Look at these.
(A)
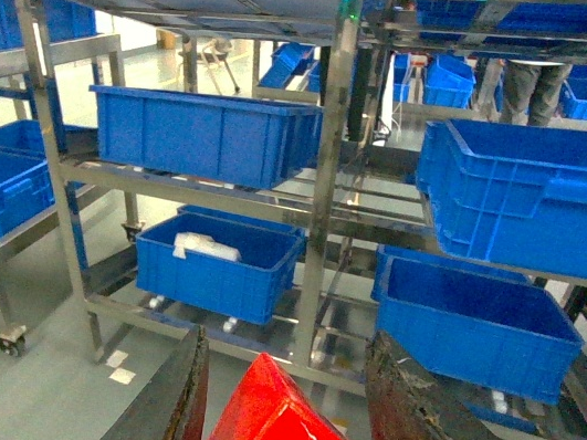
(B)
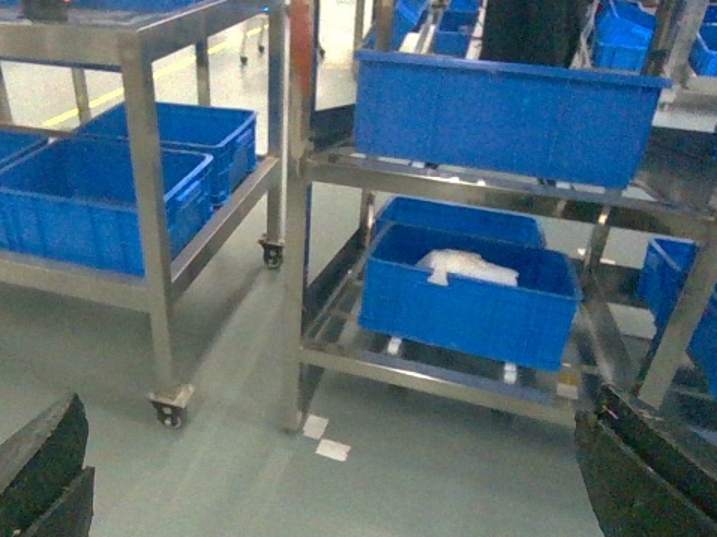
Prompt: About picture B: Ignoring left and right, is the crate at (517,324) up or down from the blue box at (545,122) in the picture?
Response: down

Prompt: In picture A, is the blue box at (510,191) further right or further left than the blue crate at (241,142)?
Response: right

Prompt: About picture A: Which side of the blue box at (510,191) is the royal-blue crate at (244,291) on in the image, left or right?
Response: left

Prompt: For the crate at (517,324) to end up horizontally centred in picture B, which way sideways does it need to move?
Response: left

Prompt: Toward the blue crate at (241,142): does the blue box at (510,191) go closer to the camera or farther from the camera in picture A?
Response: farther

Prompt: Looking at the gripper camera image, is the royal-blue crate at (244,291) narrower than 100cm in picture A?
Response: yes

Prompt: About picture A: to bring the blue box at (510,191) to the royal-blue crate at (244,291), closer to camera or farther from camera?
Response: farther

